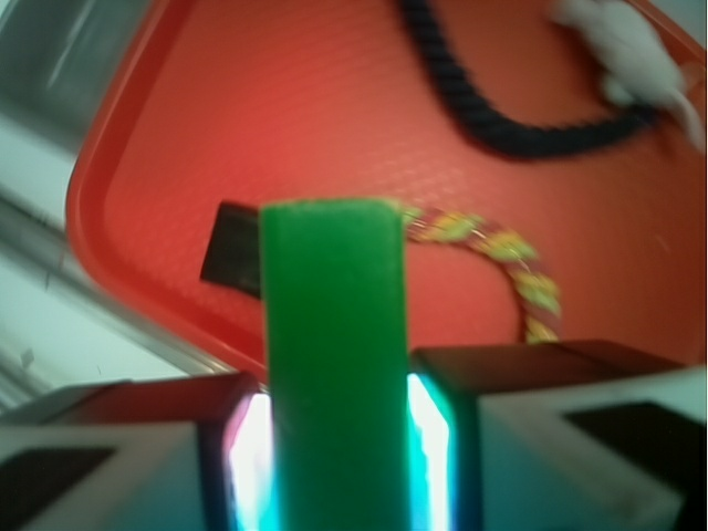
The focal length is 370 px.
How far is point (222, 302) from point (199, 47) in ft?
0.525

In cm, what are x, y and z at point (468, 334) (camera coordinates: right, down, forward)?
(7.5, 3.6, 20.4)

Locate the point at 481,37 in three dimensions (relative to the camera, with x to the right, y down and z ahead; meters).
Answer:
(0.084, -0.135, 0.202)

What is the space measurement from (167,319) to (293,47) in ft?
0.589

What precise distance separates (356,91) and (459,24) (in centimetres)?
7.1

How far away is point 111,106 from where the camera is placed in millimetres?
215

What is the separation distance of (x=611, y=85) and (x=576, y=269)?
0.342 feet

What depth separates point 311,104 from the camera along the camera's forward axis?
0.699 ft

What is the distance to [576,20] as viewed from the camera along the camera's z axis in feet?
0.611

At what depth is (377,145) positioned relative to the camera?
21.0 cm

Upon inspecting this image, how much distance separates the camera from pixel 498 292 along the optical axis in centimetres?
20.2

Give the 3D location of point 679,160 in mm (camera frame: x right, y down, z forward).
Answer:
(201, -64, 192)

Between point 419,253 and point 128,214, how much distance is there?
18.3 cm

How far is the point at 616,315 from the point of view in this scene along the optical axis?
7.83 inches

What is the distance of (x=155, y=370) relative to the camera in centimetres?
22.8

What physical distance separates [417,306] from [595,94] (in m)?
0.160

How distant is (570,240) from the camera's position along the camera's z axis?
20.0 centimetres

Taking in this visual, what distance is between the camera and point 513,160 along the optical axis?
0.661 feet
